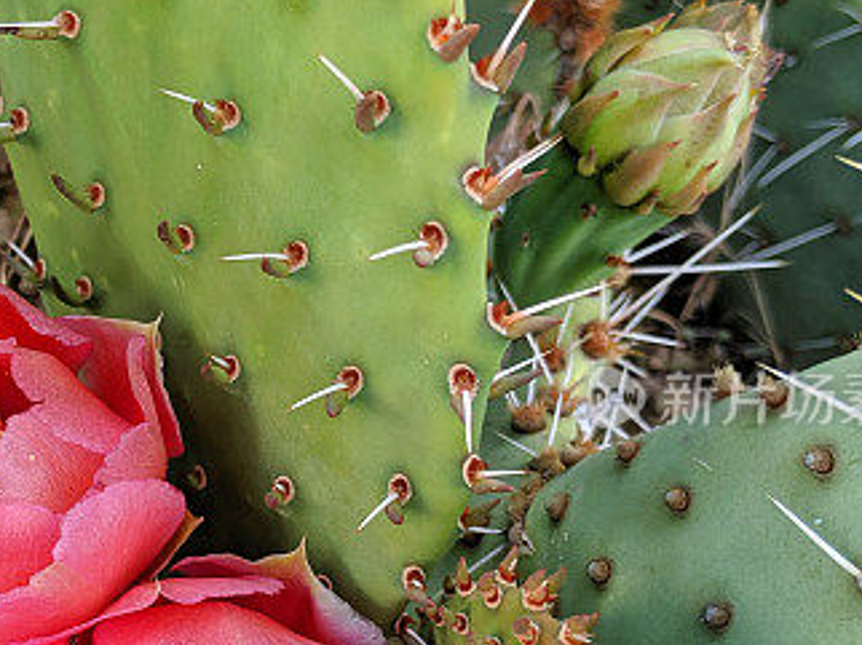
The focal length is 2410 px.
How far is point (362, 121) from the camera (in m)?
0.298
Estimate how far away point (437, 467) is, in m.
0.318
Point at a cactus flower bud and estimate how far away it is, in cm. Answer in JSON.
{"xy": [670, 105], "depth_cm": 36.0}
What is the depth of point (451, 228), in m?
0.297
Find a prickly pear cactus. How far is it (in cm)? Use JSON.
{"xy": [261, 65], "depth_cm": 31.2}
